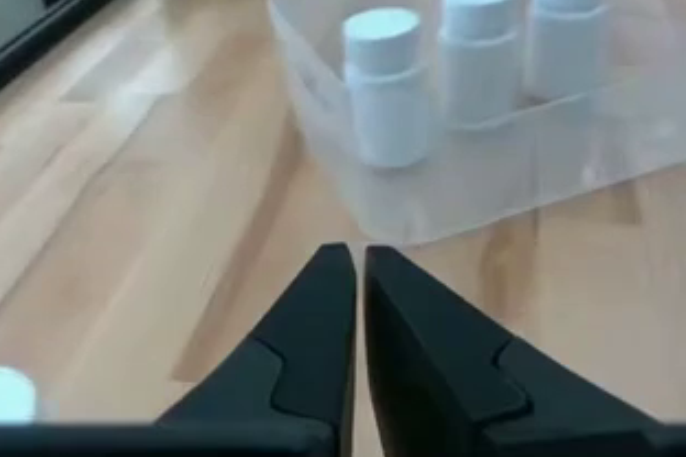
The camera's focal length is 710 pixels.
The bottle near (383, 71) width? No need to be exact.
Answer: about 3 centimeters
